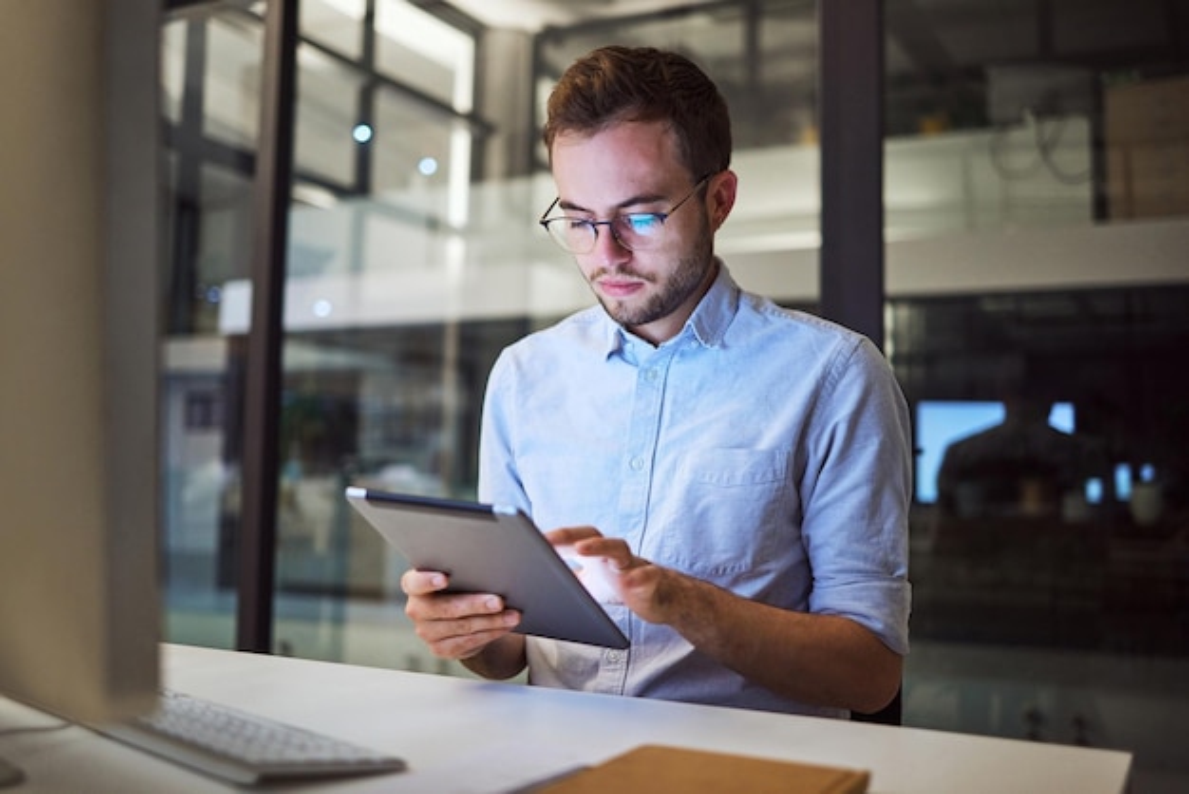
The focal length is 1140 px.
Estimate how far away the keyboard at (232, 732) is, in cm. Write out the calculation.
Endpoints: (95, 728), (405, 768)
Real size ≈ 21.1 cm
Apparent size = sqrt((405 - 95)^2 + (768 - 728)^2) = 313 px
Depth = focal length * real size / apparent size = 1140 * 21.1 / 313 = 76.8 cm
